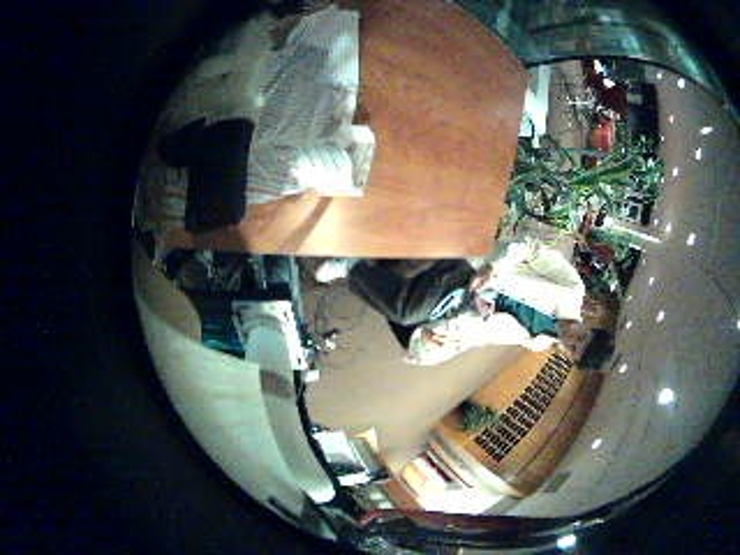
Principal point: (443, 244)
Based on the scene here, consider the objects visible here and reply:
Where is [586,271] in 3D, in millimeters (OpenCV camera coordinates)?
(4428, 854, 4408)

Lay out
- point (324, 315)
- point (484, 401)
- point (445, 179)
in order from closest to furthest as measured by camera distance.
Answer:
point (445, 179) < point (324, 315) < point (484, 401)

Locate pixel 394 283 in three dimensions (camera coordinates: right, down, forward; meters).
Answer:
(-0.197, 0.156, 0.668)

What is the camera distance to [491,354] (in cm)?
298.3

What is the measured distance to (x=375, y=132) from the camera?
22.2cm

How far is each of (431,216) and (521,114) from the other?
1.353ft

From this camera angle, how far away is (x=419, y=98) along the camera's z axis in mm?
239

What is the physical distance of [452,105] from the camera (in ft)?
0.91

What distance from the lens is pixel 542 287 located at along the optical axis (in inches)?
27.60

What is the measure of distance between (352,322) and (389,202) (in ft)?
3.88

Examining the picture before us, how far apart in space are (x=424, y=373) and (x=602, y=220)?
445.9 centimetres

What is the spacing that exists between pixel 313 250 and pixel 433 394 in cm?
304.4

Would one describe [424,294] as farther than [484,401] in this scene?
No

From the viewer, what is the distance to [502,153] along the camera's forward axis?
40.0cm

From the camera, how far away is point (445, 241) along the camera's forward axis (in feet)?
1.21

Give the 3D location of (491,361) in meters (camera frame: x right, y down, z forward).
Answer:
(0.997, 2.466, 3.136)

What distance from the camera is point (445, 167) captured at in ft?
1.03

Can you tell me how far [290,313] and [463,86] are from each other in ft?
1.99

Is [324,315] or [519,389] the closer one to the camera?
[324,315]

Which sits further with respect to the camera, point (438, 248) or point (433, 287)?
point (433, 287)

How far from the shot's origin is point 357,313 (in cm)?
110.1

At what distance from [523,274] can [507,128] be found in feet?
2.06

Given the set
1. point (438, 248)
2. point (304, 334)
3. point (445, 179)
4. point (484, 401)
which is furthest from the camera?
point (484, 401)
